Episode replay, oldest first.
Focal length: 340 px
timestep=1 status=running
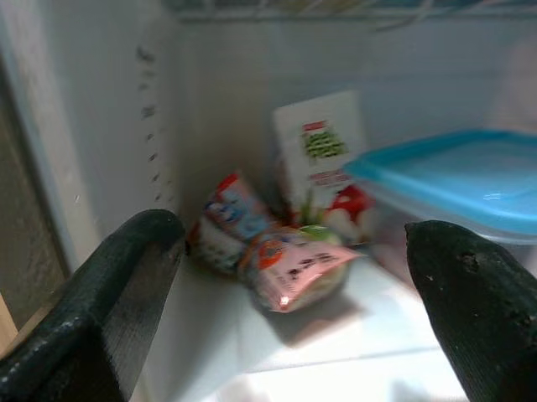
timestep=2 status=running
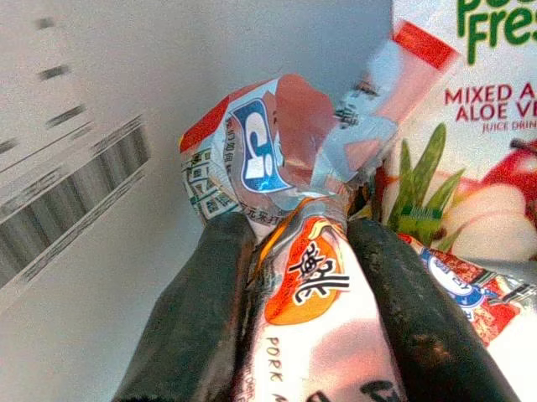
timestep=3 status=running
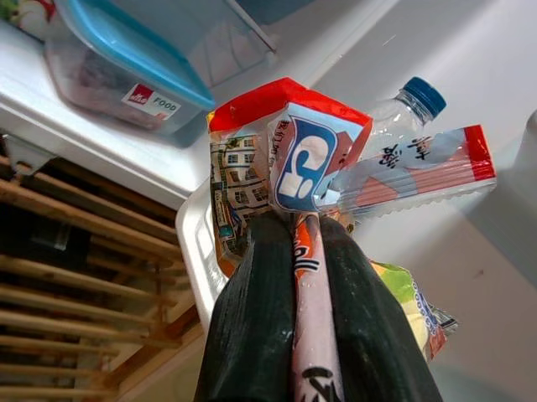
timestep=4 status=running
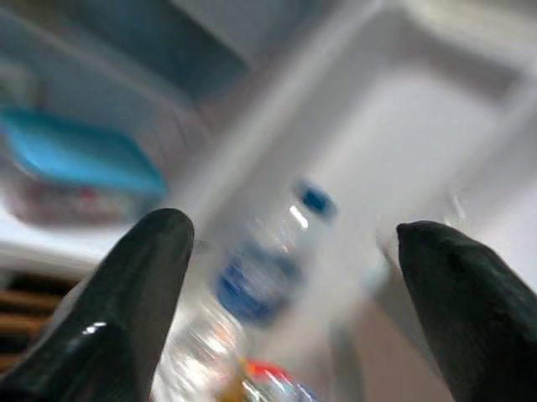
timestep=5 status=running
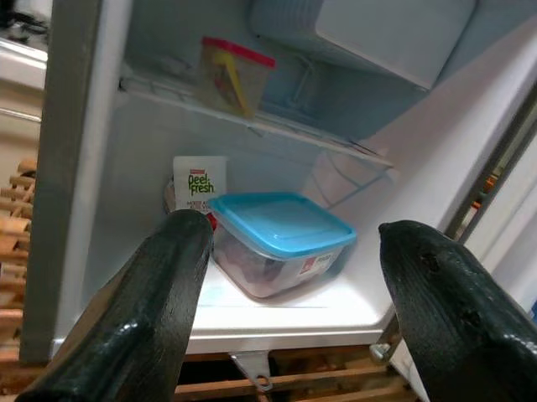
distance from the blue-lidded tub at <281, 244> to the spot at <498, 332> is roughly 31.1 centimetres
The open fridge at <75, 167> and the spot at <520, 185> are 35.5 centimetres apart.
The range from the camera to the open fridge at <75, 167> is 22.6 centimetres.
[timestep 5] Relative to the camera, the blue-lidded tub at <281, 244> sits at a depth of 36.6 centimetres.
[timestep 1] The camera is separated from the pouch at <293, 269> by 21.1 centimetres.
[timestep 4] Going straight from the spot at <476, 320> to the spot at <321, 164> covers 25.5 centimetres.
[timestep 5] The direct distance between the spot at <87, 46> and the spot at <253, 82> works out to 18.5 centimetres.
